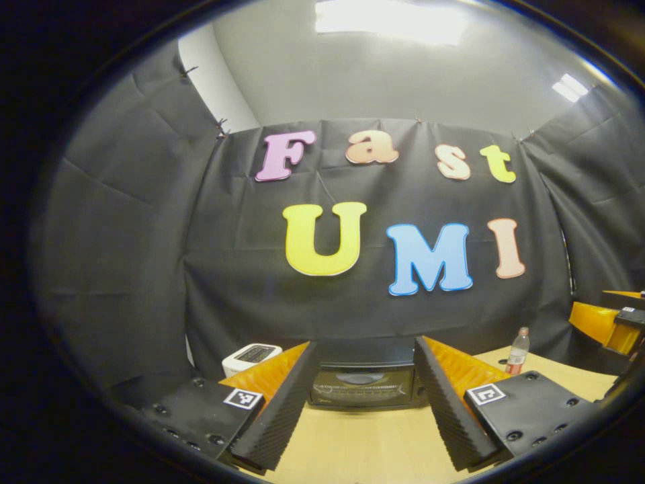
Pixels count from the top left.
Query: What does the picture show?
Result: A fisheye view past two gripper fingers shows a light wooden table with a black oven-like appliance, a white container and a bottle, in front of a black curtain with colorful letters.
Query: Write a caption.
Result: A gripper faces a black appliance beneath colorful letters spelling "Fast UMI".
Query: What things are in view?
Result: Gripper fingers, table, black oven-like appliance, bottle, white container, colorful letters, black curtain, ceiling lights
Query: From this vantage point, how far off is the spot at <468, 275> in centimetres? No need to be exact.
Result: The depth of the spot at <468, 275> is 75 centimeters.
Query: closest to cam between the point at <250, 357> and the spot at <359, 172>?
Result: Comparing the point at <250, 357> and the spot at <359, 172>, the smaller distance from the camera belongs to the point at <250, 357>.
